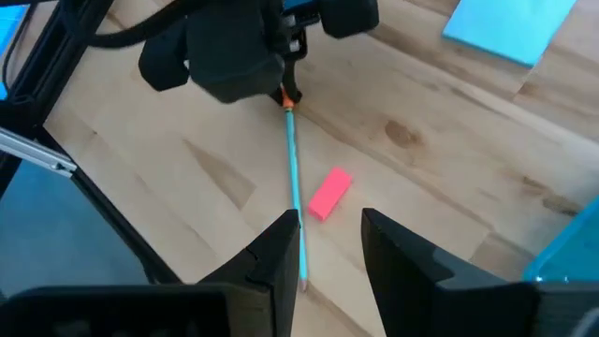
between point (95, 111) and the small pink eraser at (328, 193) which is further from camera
Point (95, 111)

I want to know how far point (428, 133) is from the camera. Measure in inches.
10.1 inches

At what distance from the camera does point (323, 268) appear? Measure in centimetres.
27.3 centimetres

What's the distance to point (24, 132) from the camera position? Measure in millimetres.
427 millimetres

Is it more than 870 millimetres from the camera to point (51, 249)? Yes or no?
No

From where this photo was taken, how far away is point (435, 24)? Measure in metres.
0.266 metres

